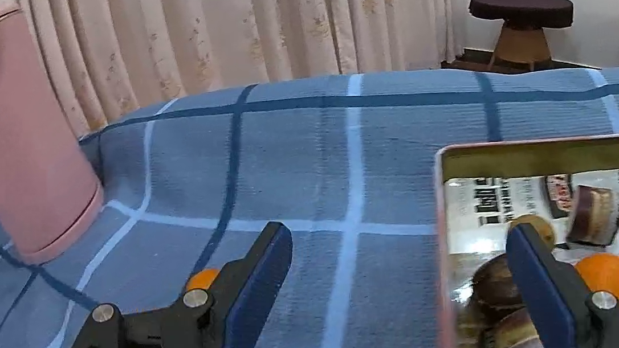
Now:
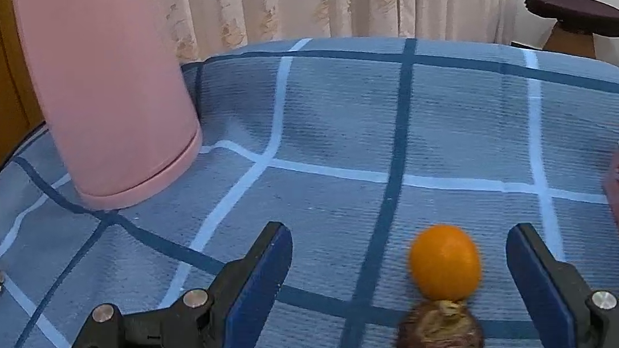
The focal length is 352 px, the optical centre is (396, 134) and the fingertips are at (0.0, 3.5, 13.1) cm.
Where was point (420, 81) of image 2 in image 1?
[248, 128]
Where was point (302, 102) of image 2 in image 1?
[162, 161]
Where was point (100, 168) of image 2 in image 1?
[27, 230]
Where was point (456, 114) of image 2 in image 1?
[279, 155]
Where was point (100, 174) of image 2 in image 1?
[28, 235]
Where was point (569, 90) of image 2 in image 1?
[396, 111]
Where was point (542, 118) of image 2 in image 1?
[364, 147]
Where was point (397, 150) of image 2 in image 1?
[228, 197]
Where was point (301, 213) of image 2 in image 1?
[148, 260]
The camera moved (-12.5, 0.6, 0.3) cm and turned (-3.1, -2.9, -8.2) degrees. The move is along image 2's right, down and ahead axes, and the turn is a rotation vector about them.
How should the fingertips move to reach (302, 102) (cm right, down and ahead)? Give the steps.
In image 1: (162, 161)
Lens distortion: too large to triangulate
Estimated depth ≈ 27.7 cm
Right of the camera ≈ -7.6 cm
Down from the camera ≈ -2.6 cm
From the fingertips = (right, down, depth) - fingertips = (-7.6, -2.6, 27.7) - (0.0, 3.5, 13.1) = (-7.6, -6.1, 14.6) cm
Between the fingers? no
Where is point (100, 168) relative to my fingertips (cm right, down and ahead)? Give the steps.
In image 1: (27, 230)
Lens distortion: too large to triangulate
Estimated depth ≈ 18.8 cm
Right of the camera ≈ -21.7 cm
Down from the camera ≈ 2.4 cm
From the fingertips = (right, down, depth) - fingertips = (-21.7, 2.4, 18.8) - (0.0, 3.5, 13.1) = (-21.7, -1.1, 5.7) cm
Between the fingers? no
